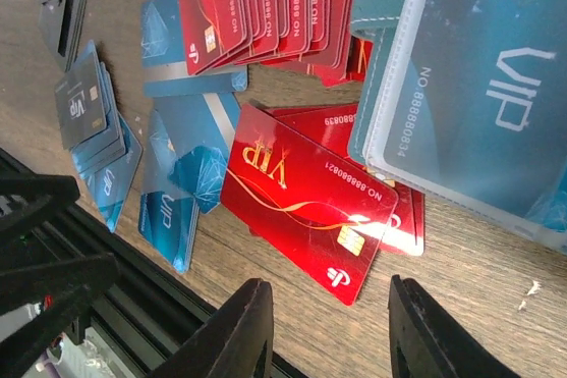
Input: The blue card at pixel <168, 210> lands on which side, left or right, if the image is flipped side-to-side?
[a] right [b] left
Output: a
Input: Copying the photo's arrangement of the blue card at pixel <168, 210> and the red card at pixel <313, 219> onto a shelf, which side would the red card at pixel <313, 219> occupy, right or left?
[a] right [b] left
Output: a
